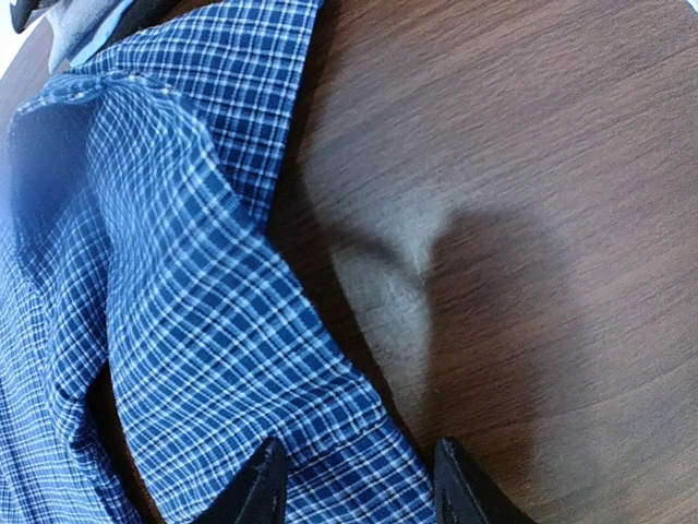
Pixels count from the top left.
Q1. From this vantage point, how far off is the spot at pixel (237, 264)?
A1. 8.9 centimeters.

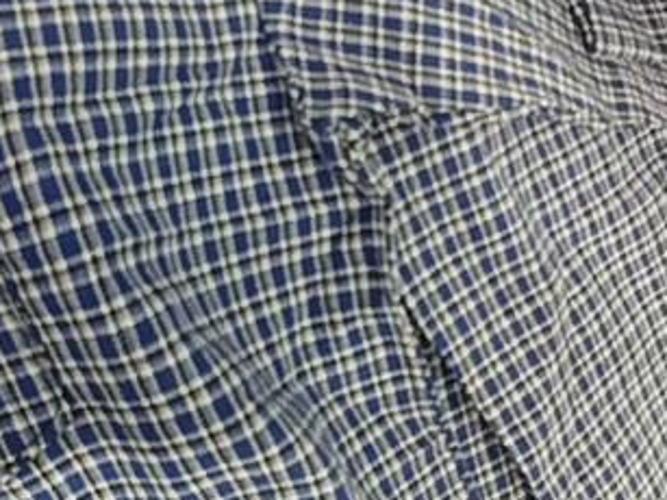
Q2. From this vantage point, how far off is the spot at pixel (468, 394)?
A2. 17.7 centimeters.

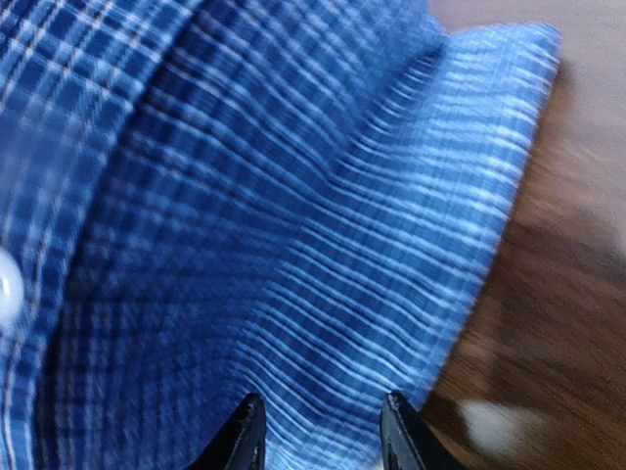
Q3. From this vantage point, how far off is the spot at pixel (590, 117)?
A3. 6.7 centimeters.

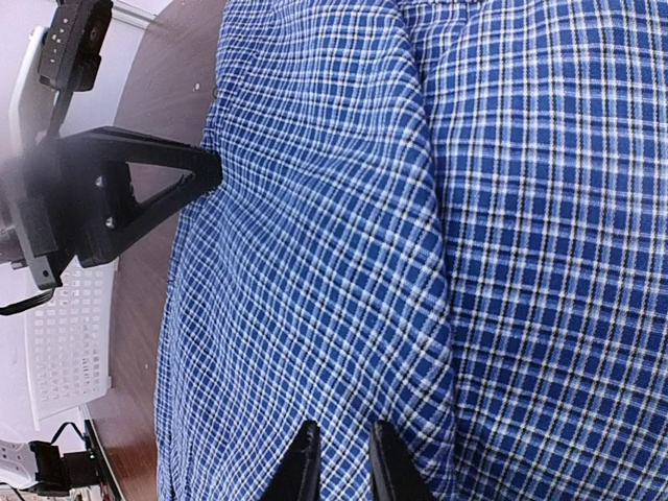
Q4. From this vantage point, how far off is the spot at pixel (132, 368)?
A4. 29.2 centimeters.

